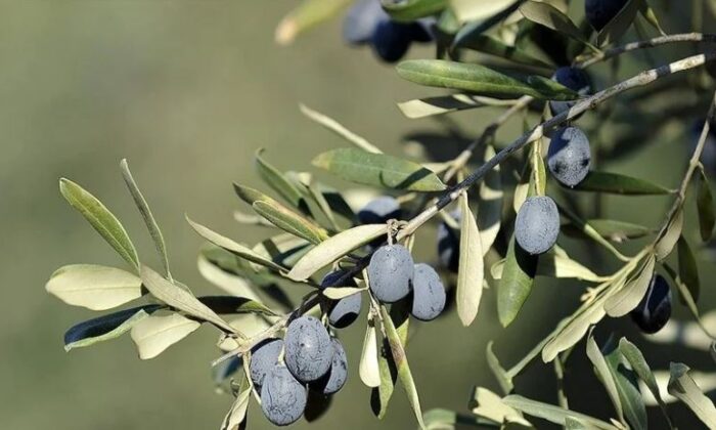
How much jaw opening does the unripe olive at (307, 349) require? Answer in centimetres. 1.3 cm or so.
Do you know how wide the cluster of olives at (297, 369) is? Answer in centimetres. The cluster of olives at (297, 369): about 2.8 cm.
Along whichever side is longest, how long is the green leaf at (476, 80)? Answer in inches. Estimated 2.2 in.
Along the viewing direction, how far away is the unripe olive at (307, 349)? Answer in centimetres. 45.9 cm.
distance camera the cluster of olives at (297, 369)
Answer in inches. It's 18.2 in away.
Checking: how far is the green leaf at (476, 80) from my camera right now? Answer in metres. About 0.515 m.
